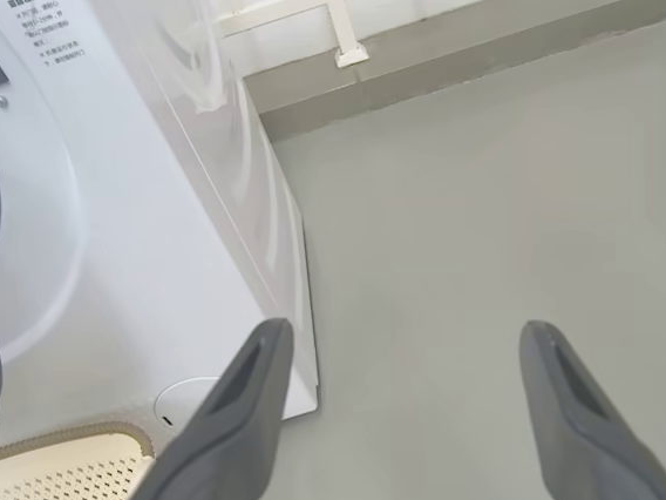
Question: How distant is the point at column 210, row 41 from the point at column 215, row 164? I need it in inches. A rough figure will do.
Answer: around 8 inches

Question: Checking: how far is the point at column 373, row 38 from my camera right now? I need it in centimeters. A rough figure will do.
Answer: around 124 centimeters

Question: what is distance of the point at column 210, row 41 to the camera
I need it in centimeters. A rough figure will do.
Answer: around 66 centimeters

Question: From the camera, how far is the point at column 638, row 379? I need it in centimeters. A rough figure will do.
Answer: around 53 centimeters

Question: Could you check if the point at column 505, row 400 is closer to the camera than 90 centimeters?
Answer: yes

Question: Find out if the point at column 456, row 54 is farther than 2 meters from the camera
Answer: no

